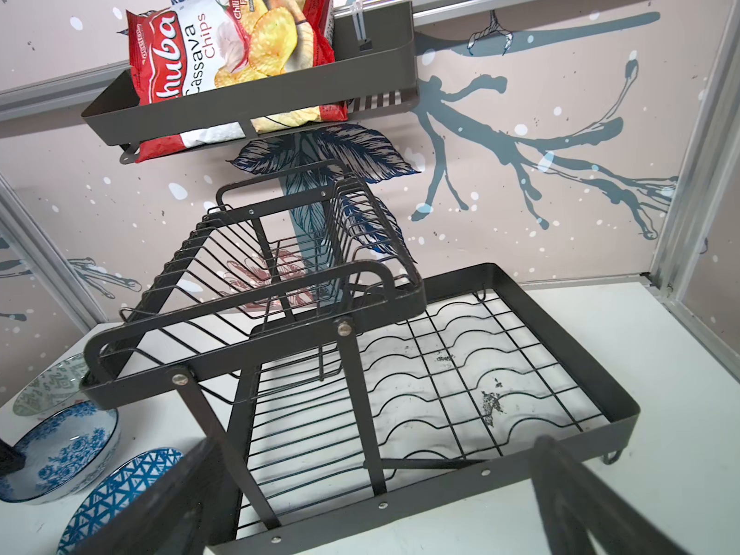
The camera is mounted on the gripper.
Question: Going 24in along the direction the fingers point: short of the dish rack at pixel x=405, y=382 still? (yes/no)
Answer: no

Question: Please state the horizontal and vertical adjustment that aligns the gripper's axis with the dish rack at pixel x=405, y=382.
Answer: 4.1cm to the right, 22.4cm down

